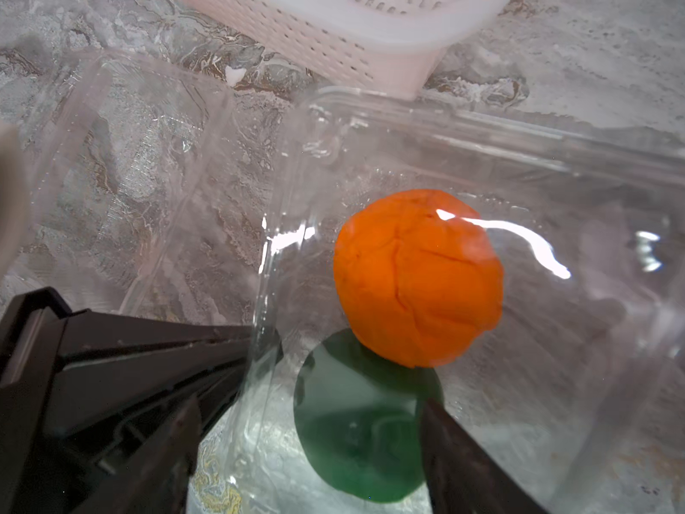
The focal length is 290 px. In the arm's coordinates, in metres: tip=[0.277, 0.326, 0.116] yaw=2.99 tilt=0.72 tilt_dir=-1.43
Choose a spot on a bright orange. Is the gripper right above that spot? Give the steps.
Bright orange: at (417, 266)
Going straight down, the gripper lands at: (344, 369)
Error right in the picture: about 0.039 m
Error up in the picture: about 0.047 m
Picture right, in the arm's axes = (cos(yaw), sin(yaw)) = (cos(2.99), sin(2.99)) = (-0.989, 0.151)
Picture up, in the arm's axes = (-sin(yaw), cos(yaw)) = (-0.151, -0.989)
Move = error right * picture right + error up * picture up = 0.039 * (-0.989, 0.151) + 0.047 * (-0.151, -0.989) = (-0.046, -0.041) m
New position = tip + move = (0.277, 0.326) + (-0.046, -0.041) = (0.231, 0.285) m
Length of the move = sqrt((-0.046)^2 + (-0.041)^2) = 0.062 m
Lined up (within 0.02 m)? 0.062 >= 0.02, so no
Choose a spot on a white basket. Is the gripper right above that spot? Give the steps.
White basket: at (374, 45)
Going straight down, the gripper lands at: (344, 369)
Error right in the picture: about 0.028 m
Error up in the picture: about 0.127 m
Picture right, in the arm's axes = (cos(yaw), sin(yaw)) = (cos(2.99), sin(2.99)) = (-0.989, 0.151)
Picture up, in the arm's axes = (-sin(yaw), cos(yaw)) = (-0.151, -0.989)
Move = error right * picture right + error up * picture up = 0.028 * (-0.989, 0.151) + 0.127 * (-0.151, -0.989) = (-0.047, -0.121) m
New position = tip + move = (0.277, 0.326) + (-0.047, -0.121) = (0.230, 0.205) m
Length of the move = sqrt((-0.047)^2 + (-0.121)^2) = 0.130 m
Lined up (within 0.02 m)? 0.130 >= 0.02, so no
